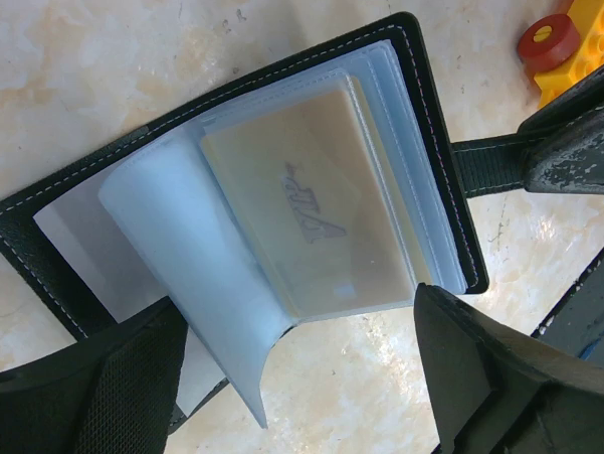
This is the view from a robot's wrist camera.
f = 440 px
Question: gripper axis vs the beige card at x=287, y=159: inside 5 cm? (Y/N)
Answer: Y.

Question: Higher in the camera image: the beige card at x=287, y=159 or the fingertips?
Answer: The beige card at x=287, y=159.

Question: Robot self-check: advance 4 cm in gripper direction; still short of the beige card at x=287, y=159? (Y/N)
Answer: N.

